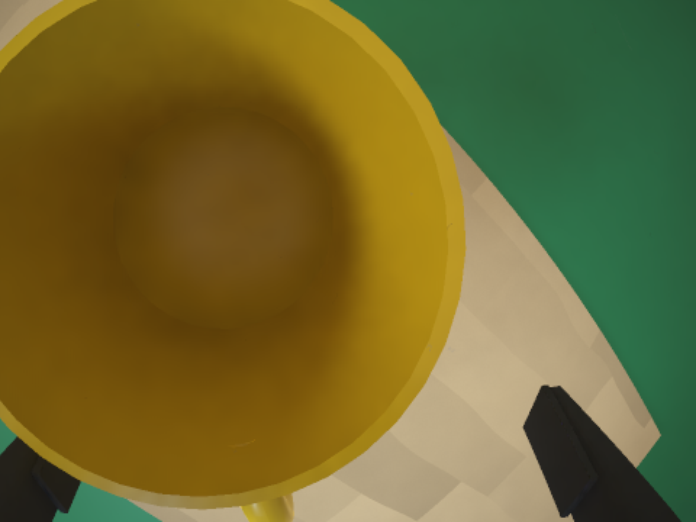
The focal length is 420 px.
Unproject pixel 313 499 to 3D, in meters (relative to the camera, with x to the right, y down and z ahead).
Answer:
(-0.014, 0.109, 0.171)

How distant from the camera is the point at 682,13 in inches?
7.24

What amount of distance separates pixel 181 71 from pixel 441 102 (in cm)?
10.5

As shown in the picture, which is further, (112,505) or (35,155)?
(112,505)

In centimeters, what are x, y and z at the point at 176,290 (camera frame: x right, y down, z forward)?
(-6.1, 1.1, 14.0)

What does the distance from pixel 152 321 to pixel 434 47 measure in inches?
5.82

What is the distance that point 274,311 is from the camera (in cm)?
14.9

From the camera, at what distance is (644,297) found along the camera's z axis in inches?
7.91

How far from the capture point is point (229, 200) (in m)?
0.14

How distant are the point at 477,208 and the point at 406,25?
7.9cm

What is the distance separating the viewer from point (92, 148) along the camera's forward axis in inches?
3.70

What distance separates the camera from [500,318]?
0.577ft

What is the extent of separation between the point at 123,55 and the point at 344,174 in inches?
2.65

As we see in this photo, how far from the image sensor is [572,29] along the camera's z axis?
166 mm

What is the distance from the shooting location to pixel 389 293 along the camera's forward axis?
0.273 ft
